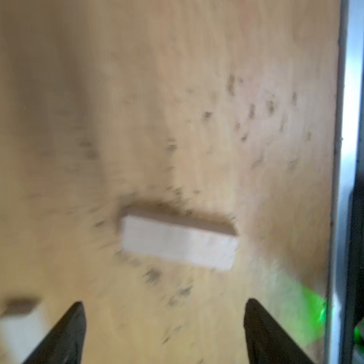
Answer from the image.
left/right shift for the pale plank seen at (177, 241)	right by 1.1 centimeters
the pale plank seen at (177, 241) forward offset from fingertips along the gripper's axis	5.6 centimeters
